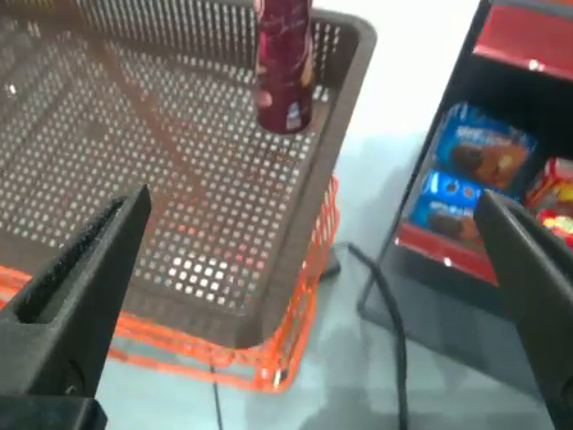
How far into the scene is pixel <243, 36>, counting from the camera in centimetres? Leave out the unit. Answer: 48.5
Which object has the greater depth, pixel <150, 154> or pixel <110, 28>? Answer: pixel <110, 28>
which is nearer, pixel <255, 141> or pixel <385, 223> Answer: pixel <255, 141>
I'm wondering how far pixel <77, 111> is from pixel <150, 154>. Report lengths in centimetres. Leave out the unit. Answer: 11.5
